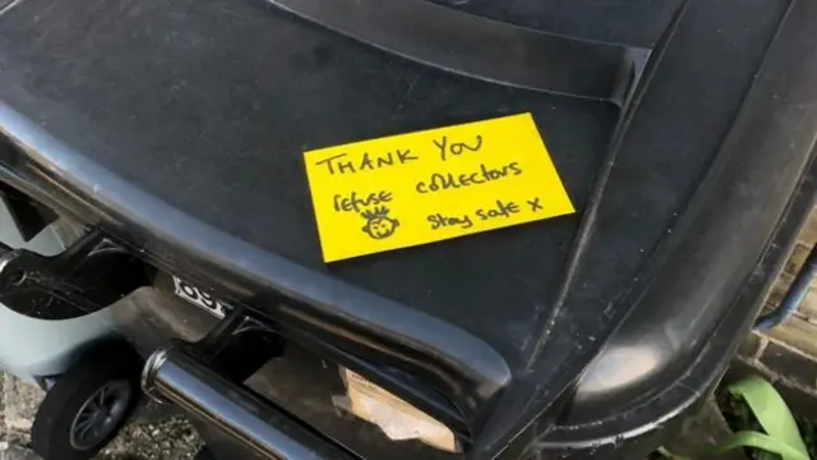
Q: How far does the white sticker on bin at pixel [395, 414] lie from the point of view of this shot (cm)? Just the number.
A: 84.8
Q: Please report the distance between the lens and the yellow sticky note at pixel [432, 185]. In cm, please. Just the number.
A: 79.3
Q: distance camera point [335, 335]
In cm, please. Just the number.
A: 79.0
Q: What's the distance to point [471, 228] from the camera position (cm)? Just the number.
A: 77.8
